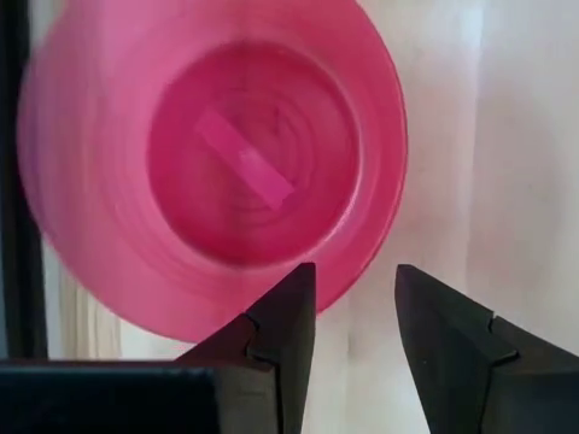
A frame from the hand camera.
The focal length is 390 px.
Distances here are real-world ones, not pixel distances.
* **Euclidean the spot at (177,70)–the spot at (384,355):** 144 millimeters.
* **the spot at (177,70) depth:** 163 millimeters.
* **camera-to-spot at (384,355) distance:** 158 millimeters.
